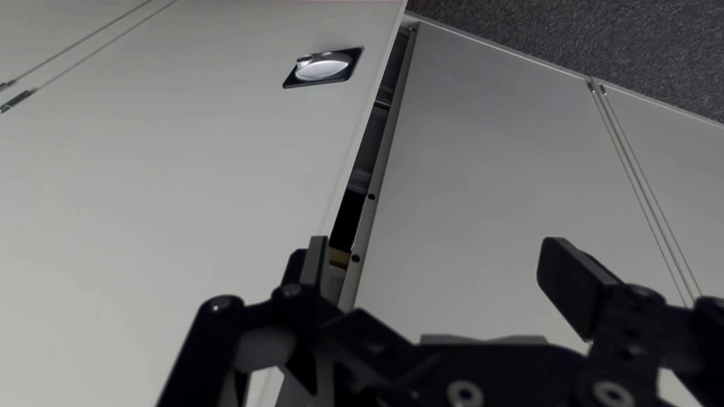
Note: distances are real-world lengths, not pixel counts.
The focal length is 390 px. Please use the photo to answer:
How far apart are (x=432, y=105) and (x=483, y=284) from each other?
0.528m

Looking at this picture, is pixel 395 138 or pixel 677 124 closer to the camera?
pixel 395 138

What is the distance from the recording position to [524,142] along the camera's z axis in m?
0.997

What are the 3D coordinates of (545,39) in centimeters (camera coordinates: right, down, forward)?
(66.2, -57.3, 135.4)

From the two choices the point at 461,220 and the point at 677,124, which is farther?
the point at 677,124

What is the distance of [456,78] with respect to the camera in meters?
1.141

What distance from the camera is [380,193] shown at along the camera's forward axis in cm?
75.3

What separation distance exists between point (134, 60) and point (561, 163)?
1002 mm

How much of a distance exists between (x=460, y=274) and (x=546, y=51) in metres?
1.102

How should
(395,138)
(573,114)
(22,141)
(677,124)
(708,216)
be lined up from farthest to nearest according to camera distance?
1. (677,124)
2. (573,114)
3. (708,216)
4. (395,138)
5. (22,141)

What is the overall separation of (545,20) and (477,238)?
0.995 m

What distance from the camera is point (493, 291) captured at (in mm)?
652

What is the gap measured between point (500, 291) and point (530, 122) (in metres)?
0.610

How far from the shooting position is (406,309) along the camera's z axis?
59.1cm

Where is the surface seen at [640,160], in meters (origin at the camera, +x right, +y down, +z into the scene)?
(0.799, -0.120, 1.090)

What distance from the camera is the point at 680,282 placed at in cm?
78.7

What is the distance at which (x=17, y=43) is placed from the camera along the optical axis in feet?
2.452

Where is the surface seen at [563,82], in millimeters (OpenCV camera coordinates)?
(709, -415, 1328)

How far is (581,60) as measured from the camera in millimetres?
1382

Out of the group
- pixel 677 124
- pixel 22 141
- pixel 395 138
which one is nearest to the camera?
pixel 22 141

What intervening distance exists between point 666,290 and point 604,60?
0.943 m

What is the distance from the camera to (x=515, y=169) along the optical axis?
904 mm
